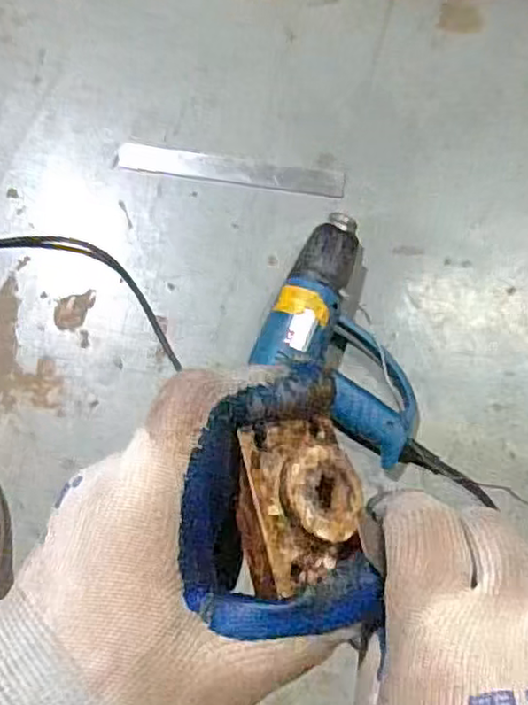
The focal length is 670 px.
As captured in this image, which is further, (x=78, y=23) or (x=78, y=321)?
(x=78, y=23)

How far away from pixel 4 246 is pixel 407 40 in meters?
0.552

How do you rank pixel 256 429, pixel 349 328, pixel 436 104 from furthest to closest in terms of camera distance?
pixel 436 104, pixel 349 328, pixel 256 429

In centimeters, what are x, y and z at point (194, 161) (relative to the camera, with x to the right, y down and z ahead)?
(-8.3, -22.7, 79.6)

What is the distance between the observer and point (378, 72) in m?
0.832

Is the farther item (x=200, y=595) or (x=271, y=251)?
(x=271, y=251)

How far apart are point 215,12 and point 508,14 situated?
1.205ft

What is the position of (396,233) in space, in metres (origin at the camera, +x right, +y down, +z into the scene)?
(0.155, -0.139, 0.784)

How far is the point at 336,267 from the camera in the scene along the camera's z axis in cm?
71.4

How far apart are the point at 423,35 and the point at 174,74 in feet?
1.027

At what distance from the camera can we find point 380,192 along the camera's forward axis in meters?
0.798

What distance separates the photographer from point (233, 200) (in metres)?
0.793

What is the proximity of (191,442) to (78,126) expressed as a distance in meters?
0.713

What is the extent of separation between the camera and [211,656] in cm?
18.8

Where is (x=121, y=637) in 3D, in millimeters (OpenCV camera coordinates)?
(-38, 77, 177)

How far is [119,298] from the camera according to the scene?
76.3 centimetres

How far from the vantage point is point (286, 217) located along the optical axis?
2.592 ft

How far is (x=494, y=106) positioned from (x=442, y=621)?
0.761m

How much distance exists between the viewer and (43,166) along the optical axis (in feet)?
2.614

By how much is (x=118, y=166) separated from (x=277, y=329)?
285 mm

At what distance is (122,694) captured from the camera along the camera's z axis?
0.178 metres

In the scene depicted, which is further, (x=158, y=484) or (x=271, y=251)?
(x=271, y=251)

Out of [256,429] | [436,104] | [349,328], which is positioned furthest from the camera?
[436,104]
